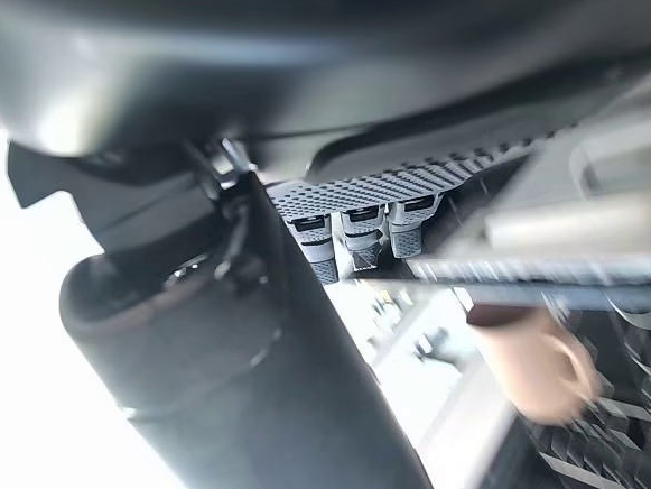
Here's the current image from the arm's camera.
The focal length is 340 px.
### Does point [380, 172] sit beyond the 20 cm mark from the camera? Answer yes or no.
no

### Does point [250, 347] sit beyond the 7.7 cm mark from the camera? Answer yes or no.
no

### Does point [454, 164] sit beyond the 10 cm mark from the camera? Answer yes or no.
no

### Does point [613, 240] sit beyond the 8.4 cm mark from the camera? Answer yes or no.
yes

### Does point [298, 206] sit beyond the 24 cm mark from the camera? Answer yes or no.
no

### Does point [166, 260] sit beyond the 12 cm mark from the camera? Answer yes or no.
no

